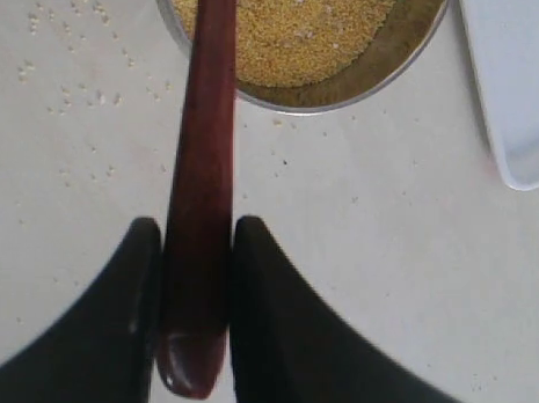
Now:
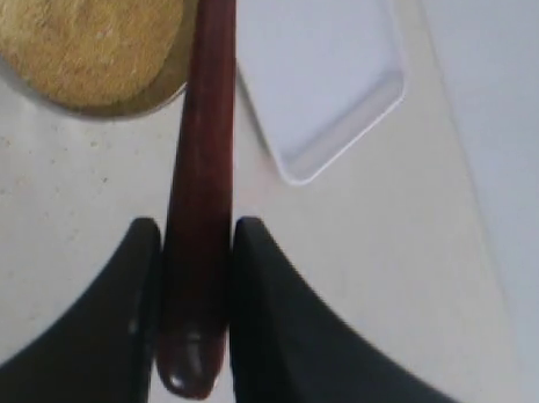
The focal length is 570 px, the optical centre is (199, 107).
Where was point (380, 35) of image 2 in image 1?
out of view
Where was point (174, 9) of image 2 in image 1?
out of view
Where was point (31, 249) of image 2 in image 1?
hidden
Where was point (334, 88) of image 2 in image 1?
out of view
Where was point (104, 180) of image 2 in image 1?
[287, 162]
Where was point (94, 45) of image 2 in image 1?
[292, 12]
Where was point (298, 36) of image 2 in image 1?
out of view
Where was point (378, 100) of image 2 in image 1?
out of view
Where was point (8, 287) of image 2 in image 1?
hidden
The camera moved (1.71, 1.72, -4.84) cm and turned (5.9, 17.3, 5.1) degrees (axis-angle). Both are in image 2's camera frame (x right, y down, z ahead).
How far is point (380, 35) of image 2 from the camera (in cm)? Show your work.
Match in image 1: out of view, so can't triangulate
Estimated depth ≈ 53.8 cm
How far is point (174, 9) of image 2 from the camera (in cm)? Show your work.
Match in image 1: out of view, so can't triangulate
Estimated depth ≈ 33.5 cm
